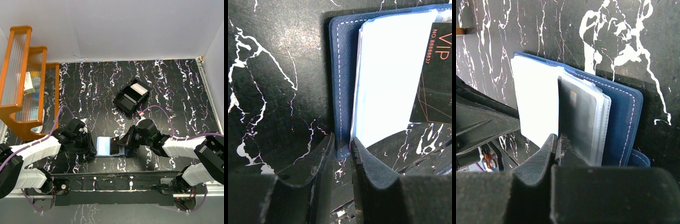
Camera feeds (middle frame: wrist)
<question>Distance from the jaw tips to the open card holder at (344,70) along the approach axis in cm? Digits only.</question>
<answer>1.3</answer>
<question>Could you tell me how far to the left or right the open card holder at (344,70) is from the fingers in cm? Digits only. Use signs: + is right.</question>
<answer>0.2</answer>
